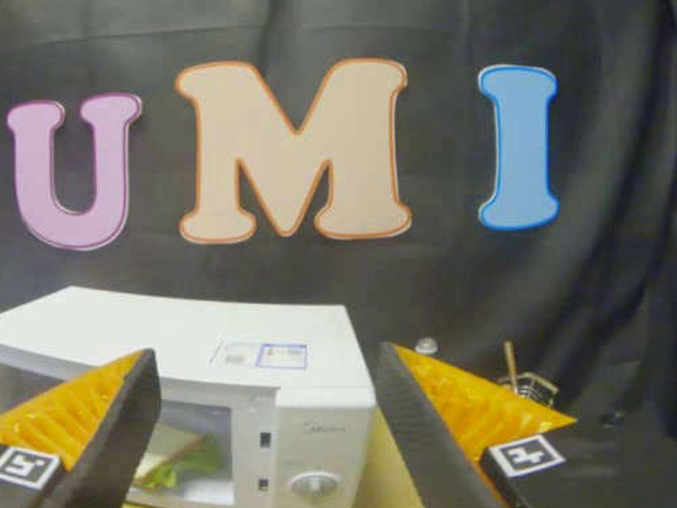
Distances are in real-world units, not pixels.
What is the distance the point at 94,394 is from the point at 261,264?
1.909 feet

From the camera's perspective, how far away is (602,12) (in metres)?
0.617

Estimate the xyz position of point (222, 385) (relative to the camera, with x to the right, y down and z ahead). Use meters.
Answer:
(-0.092, 0.130, 0.345)

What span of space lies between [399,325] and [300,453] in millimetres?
416

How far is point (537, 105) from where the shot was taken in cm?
66.0

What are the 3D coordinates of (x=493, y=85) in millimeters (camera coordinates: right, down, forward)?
(277, -306, 650)

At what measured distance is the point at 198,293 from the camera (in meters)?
0.694

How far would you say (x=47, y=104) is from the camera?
594mm

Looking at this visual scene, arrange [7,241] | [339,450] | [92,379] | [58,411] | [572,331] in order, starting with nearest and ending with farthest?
[58,411] < [92,379] < [339,450] < [7,241] < [572,331]

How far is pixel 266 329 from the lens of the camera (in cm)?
49.7

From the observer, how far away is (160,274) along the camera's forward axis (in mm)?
685

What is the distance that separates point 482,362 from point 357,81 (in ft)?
1.987

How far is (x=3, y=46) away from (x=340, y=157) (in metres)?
0.744

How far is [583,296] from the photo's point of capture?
2.450 ft

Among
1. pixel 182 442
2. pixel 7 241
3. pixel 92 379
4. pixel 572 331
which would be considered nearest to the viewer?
pixel 92 379

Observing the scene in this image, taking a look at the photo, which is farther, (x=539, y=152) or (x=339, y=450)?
(x=539, y=152)

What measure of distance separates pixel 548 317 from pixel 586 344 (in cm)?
14.7

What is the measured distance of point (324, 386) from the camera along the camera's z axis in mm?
356

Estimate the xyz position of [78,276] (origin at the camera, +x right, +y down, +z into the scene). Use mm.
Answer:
(-458, 65, 675)

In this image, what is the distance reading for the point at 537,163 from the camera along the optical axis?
0.683 metres

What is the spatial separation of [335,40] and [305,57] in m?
0.060

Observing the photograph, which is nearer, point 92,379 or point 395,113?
point 92,379

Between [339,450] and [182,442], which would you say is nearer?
[339,450]
